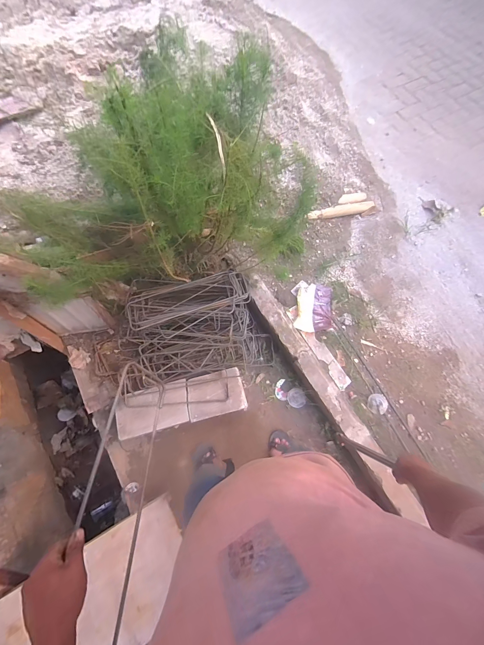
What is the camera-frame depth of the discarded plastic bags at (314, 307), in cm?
150.6
